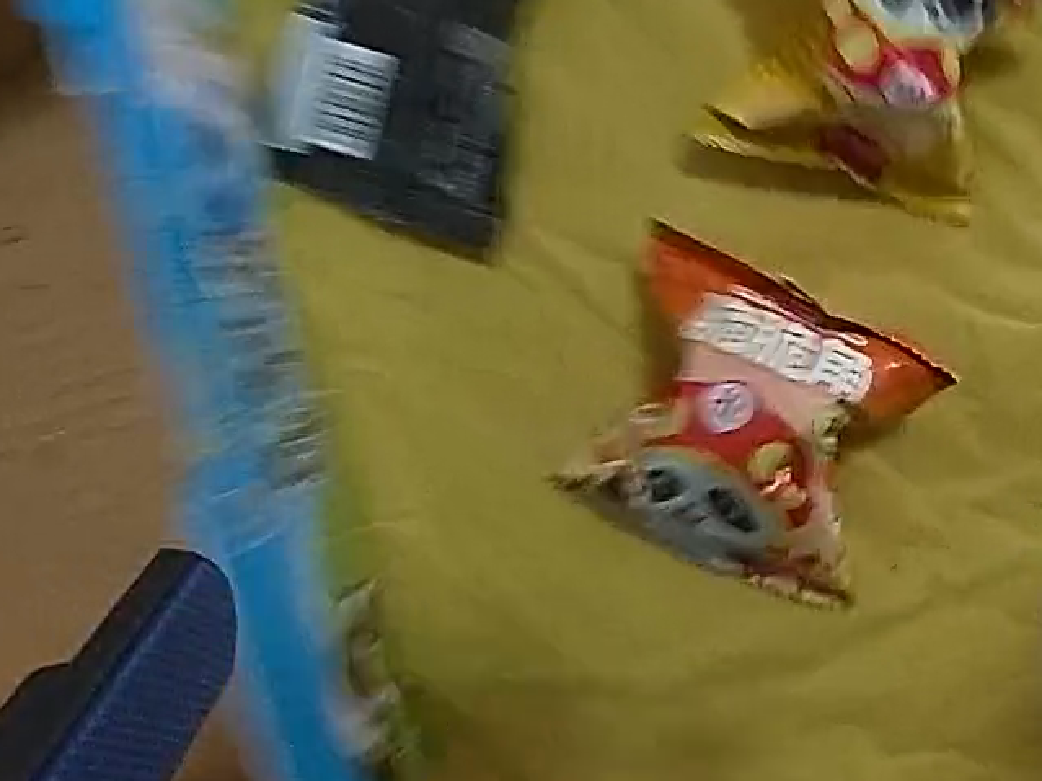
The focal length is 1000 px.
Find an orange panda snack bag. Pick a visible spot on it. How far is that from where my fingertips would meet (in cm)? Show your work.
Where the fingertips would meet: pixel (631, 517), depth ≈ 13.1 cm
Orange panda snack bag: pixel (724, 468), depth ≈ 23.9 cm
Forward = object depth - fingertip depth = 23.9 - 13.1 = 10.8 cm
Right of the fingertips ≈ 2.3 cm
Down from the fingertips ≈ 1.7 cm
Straight-line distance = sqrt(forward^2 + right^2 + down^2) = sqrt(10.8^2 + 2.3^2 + 1.7^2) = 11.2 cm
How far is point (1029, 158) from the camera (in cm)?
24.7
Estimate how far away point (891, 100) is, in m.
0.241
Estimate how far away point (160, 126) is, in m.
0.172
